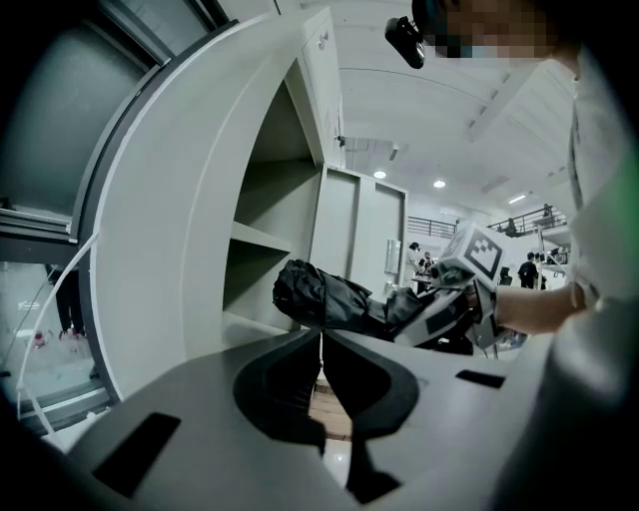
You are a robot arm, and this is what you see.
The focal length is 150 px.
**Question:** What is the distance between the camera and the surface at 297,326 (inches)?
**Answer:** 13.5 inches

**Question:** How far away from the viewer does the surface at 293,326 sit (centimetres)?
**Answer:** 34.4 centimetres

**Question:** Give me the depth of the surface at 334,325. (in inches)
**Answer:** 6.6 inches

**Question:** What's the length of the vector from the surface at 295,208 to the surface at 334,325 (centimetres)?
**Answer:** 28.9 centimetres

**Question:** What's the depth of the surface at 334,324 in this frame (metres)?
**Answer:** 0.166 metres

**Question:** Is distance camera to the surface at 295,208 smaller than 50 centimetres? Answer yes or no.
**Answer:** Yes

